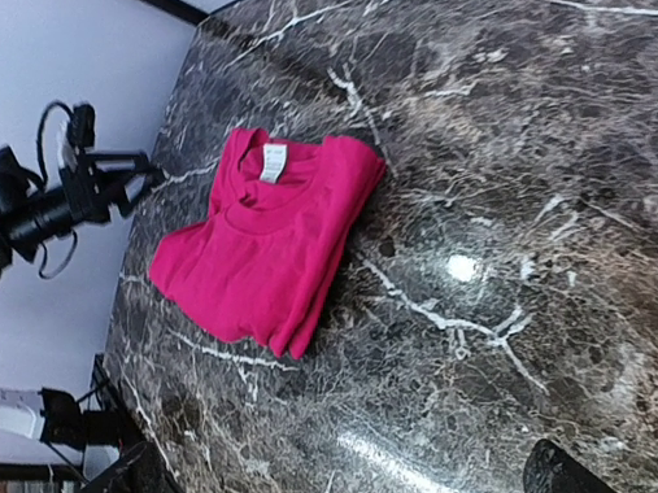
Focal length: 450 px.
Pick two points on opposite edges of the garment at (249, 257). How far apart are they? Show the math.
Real span ≈ 19.5 cm
Edge pixels: (215, 336), (300, 143)
Span in pixels = √((300 - 215)² + (336 - 143)²) = 211 px
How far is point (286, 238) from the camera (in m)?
0.359
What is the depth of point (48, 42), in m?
0.623
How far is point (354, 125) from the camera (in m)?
0.397
